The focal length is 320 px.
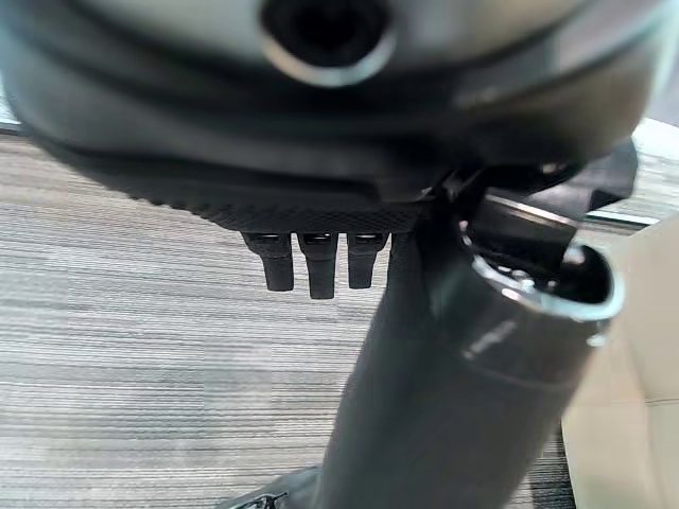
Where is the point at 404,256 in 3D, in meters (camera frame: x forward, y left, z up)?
(0.076, -0.012, 0.003)

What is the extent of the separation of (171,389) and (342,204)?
59.5 cm

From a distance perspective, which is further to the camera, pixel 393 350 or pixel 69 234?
pixel 69 234

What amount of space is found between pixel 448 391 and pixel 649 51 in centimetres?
6.6

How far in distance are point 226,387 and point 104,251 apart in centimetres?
33.1

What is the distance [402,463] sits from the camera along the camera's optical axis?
3.13 inches

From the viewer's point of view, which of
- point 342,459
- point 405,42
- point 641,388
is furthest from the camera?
point 641,388

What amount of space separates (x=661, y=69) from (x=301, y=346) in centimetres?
58.4

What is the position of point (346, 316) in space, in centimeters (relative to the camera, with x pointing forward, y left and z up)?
(61.5, 1.6, -9.5)

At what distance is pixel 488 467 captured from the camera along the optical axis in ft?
0.23

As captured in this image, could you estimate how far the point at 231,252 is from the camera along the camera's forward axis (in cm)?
61.6

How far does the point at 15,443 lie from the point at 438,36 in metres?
0.74

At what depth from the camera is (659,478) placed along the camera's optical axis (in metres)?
0.41

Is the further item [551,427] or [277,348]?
[277,348]

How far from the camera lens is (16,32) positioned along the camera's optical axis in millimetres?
40

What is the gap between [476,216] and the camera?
0.06 meters

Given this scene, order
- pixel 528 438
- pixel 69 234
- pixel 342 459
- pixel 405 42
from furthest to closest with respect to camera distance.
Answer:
pixel 69 234
pixel 342 459
pixel 528 438
pixel 405 42

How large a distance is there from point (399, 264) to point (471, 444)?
0.04m

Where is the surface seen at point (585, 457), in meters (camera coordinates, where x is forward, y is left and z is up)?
(0.526, -0.378, -0.314)

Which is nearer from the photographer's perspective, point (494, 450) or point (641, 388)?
point (494, 450)

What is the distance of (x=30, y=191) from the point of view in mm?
588

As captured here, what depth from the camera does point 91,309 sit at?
21.67 inches

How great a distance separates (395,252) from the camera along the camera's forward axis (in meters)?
0.09
